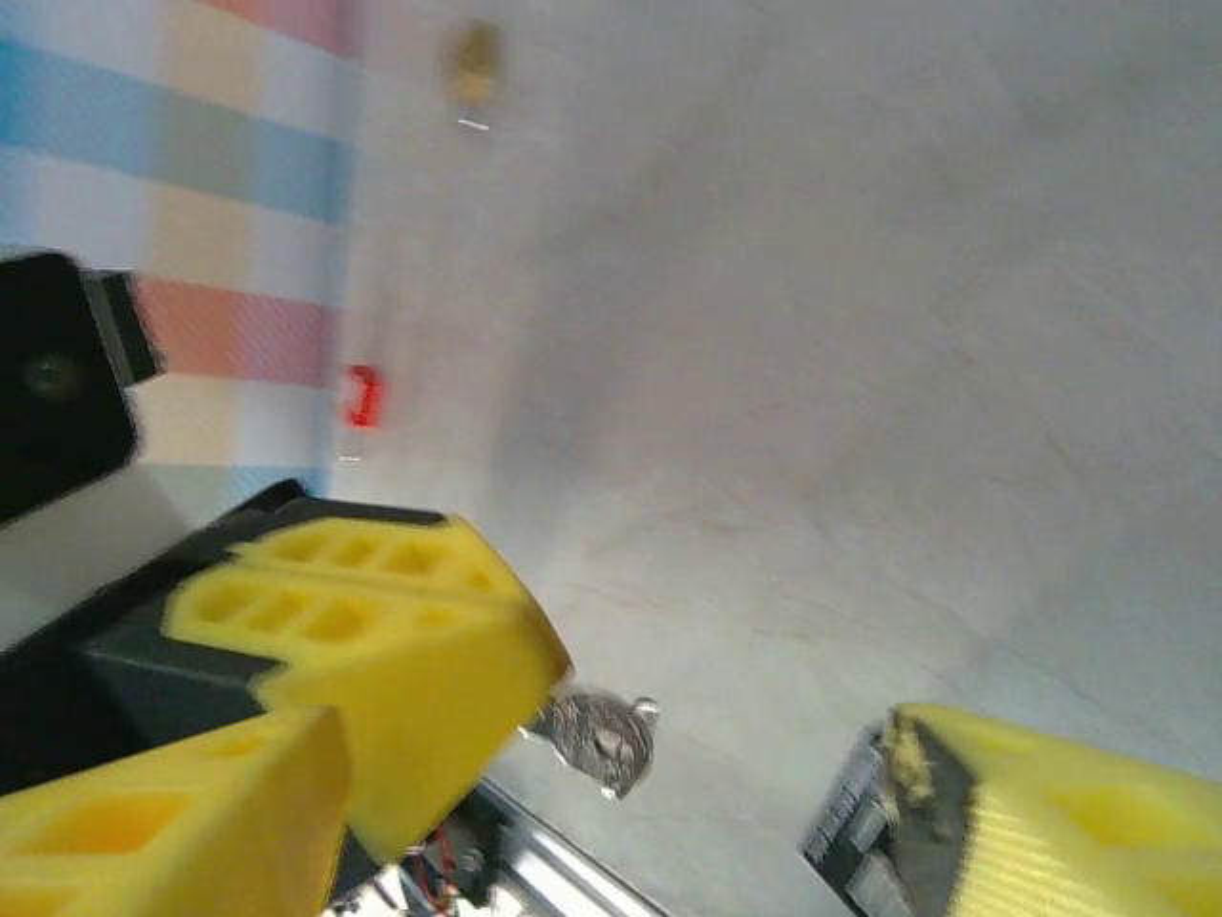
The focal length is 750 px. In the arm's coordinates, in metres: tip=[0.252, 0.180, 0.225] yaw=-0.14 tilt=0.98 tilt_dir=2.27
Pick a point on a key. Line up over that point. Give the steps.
Key: pixel (596, 738)
Where the gripper would land: (1121, 625)
Error right in the picture ~ -0.028 m
Error up in the picture ~ -0.007 m
Picture right, in the arm's axes = (cos(yaw), sin(yaw)) = (cos(-0.14), sin(-0.14)) = (0.990, -0.140)
Picture up, in the arm's axes = (-sin(yaw), cos(yaw)) = (0.140, 0.990)
Move = error right * picture right + error up * picture up = -0.028 * (0.990, -0.140) + (-0.007) * (0.140, 0.990) = (-0.029, -0.003) m
Target = tip + move = (0.252, 0.180) + (-0.029, -0.003) = (0.223, 0.177) m
Length of the move = sqrt((-0.029)**2 + (-0.003)**2) = 0.029 m
Lined up to begin with (within 0.02 m)? 0.029 >= 0.02, so no
